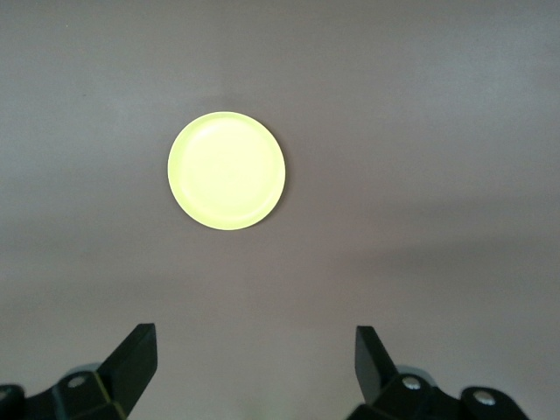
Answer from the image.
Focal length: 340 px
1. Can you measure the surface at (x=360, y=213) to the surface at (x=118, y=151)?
408 mm
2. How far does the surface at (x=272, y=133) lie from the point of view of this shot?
537 mm
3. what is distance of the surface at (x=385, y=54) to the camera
508 mm
